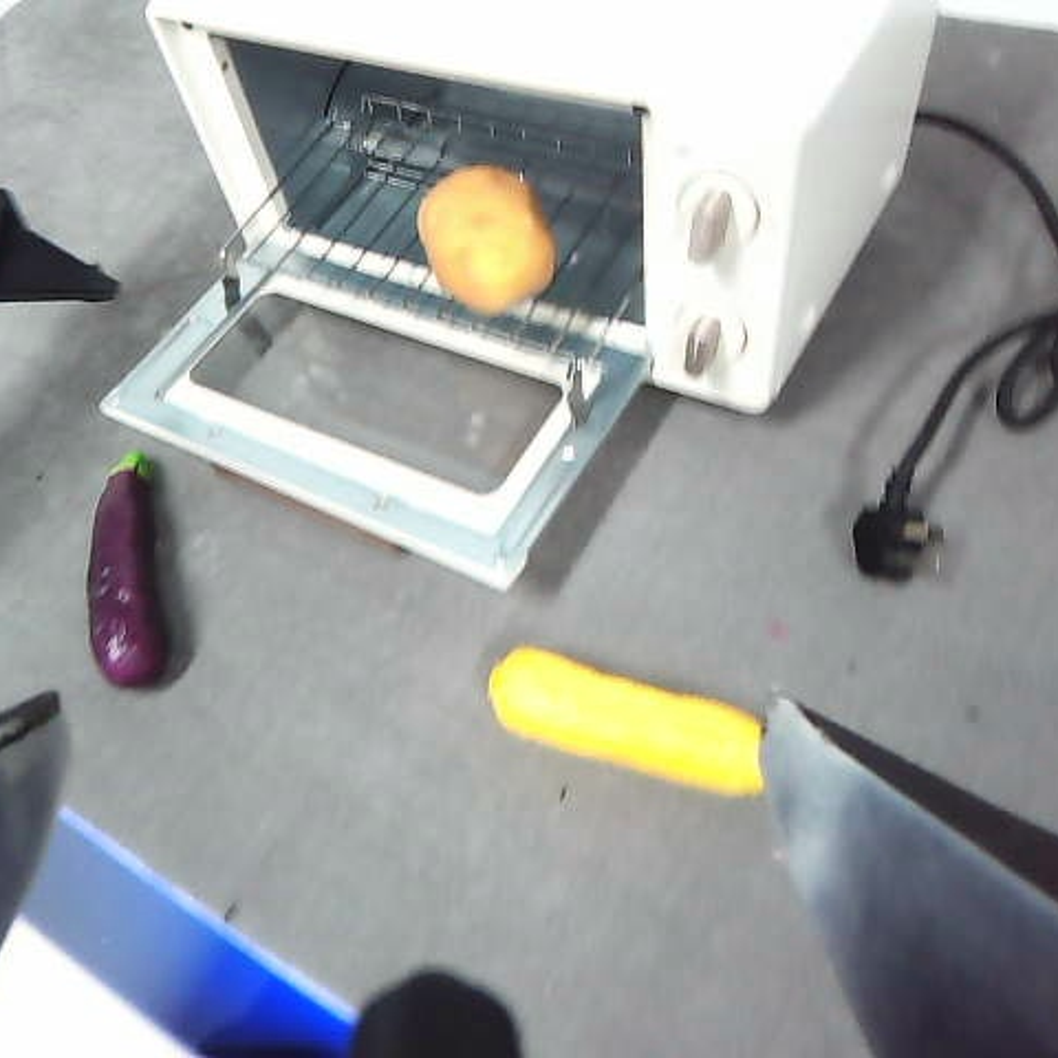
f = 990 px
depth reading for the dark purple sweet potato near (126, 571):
53.7 cm
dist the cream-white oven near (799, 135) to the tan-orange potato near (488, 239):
15.1 cm
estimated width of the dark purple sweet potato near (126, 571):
3.8 cm
